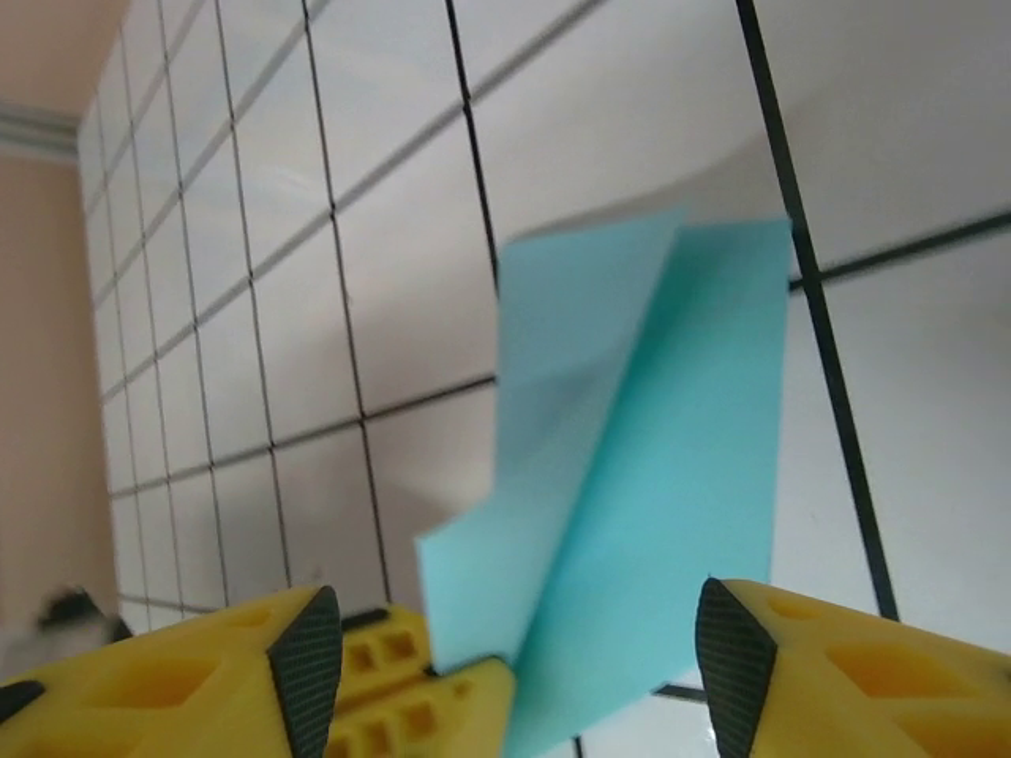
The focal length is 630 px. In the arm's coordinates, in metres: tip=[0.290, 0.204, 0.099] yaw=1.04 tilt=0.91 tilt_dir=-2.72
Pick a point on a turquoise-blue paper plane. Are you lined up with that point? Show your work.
Turquoise-blue paper plane: pixel (643, 324)
Where the gripper would land if it went straight down: (773, 525)
Offset right in the image ~ -0.032 m
Offset up in the image ~ 0.052 m
Image right, in the arm's axes = (cos(yaw), sin(yaw)) = (cos(1.04), sin(1.04)) = (0.506, 0.862)
Image up, in the arm's axes = (-sin(yaw), cos(yaw)) = (-0.862, 0.506)
Move = offset right * image right + offset up * image up = -0.032 * (0.506, 0.862) + 0.052 * (-0.862, 0.506) = (-0.061, -0.001) m
Target = tip + move = (0.290, 0.204) + (-0.061, -0.001) = (0.229, 0.203) m
Distance to move = sqrt((-0.061)**2 + (-0.001)**2) = 0.061 m
Lined up (within 0.02 m)? 0.061 >= 0.02, so no
